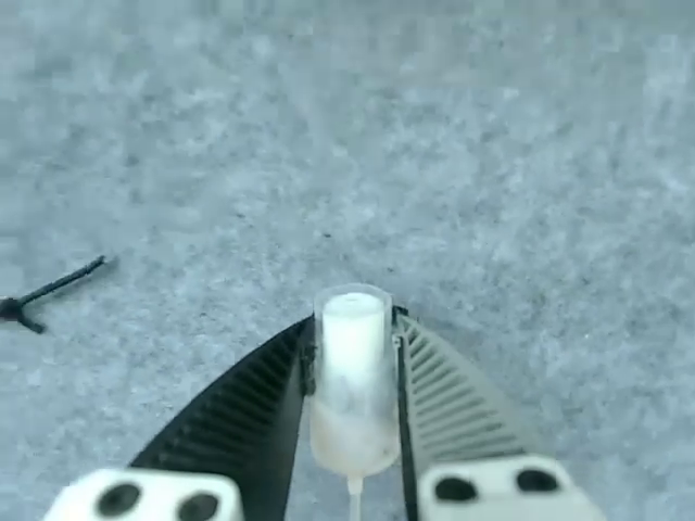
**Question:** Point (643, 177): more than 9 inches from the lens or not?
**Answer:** Nope

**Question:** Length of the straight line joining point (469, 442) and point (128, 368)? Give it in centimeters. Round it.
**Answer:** They're about 11 centimeters apart.

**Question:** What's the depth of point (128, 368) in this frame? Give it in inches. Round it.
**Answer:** About 6 inches from the camera.

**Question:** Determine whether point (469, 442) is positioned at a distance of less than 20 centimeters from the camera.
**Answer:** Yep

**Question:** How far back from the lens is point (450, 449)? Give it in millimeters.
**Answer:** Roughly 86 millimeters.

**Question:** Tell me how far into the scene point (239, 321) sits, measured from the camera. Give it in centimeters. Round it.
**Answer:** Maybe 14 centimeters.

